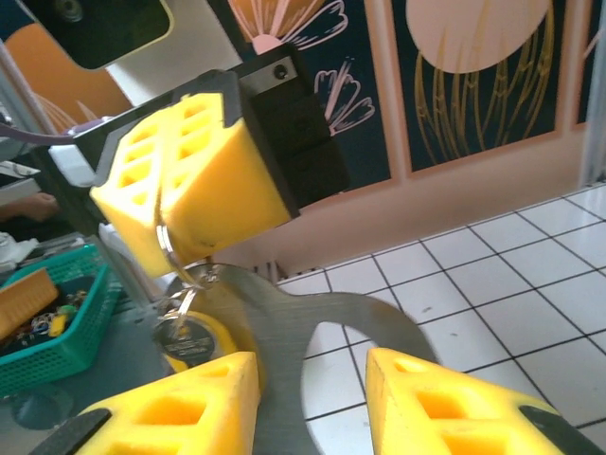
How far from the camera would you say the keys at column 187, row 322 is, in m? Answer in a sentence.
The keys at column 187, row 322 appears at a camera distance of 0.100 meters.
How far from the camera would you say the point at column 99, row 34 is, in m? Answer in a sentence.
The point at column 99, row 34 appears at a camera distance of 0.132 meters.
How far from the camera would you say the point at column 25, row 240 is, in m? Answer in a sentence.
The point at column 25, row 240 appears at a camera distance of 1.198 meters.
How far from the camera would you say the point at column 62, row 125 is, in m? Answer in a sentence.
The point at column 62, row 125 appears at a camera distance of 0.636 meters.
